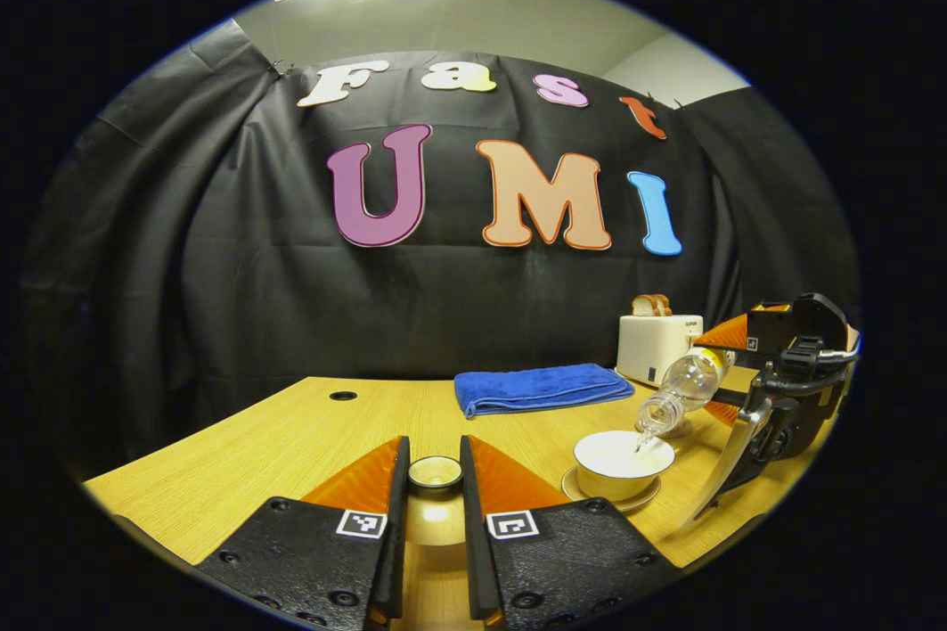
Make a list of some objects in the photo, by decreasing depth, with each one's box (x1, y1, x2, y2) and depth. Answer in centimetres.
1. purple letter U: [327, 125, 432, 247], 59.1 cm
2. blue letter I: [627, 171, 682, 256], 56.6 cm
3. orange letter M: [477, 140, 611, 250], 56.2 cm
4. white toaster: [616, 315, 703, 387], 45.7 cm
5. blue towel: [454, 364, 634, 419], 44.9 cm

